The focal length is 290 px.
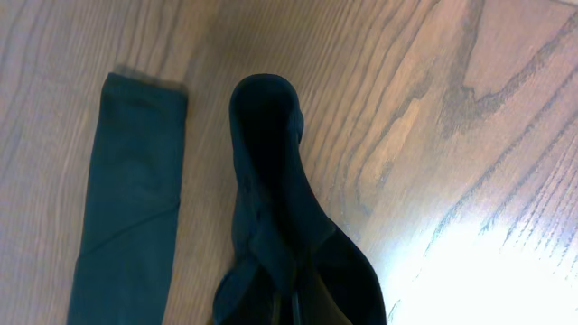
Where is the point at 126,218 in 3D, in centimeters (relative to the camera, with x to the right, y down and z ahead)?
(-16.0, 5.8, 29.3)

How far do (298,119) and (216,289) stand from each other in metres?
0.173

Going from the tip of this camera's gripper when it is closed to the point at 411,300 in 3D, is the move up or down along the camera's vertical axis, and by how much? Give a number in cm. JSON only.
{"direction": "down", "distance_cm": 7.4}

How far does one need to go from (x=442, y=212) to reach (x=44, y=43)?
0.417m

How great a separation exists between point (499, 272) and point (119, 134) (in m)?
0.348

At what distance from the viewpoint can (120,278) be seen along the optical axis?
29.8 cm

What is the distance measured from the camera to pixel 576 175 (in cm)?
19.7

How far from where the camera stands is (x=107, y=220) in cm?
29.9

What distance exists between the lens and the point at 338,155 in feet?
0.776

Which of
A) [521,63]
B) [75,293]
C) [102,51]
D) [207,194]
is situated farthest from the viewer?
[75,293]

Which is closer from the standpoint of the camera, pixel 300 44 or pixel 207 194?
pixel 300 44

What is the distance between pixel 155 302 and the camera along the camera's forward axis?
0.289 m

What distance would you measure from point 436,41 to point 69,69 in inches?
13.65

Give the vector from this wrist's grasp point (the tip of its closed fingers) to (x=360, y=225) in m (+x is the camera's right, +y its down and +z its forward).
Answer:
(0.060, 0.017, 0.140)

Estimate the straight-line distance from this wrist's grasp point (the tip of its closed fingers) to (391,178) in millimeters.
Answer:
157

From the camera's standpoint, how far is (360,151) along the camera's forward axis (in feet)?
0.761

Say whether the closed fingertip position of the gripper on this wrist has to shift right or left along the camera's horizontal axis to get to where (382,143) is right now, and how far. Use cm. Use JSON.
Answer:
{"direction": "right", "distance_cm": 7.5}

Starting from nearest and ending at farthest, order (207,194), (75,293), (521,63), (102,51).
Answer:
(521,63) < (207,194) < (102,51) < (75,293)

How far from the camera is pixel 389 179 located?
228mm

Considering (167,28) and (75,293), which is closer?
(167,28)

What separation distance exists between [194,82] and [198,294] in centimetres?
19.9

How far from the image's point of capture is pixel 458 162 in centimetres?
21.5

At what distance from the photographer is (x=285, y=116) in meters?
0.242

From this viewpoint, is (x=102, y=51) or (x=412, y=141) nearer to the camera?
(x=412, y=141)

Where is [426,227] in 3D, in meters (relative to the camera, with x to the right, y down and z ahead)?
(0.107, 0.050, 0.223)

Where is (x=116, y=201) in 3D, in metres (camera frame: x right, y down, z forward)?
(-0.171, 0.041, 0.294)

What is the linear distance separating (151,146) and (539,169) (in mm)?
317
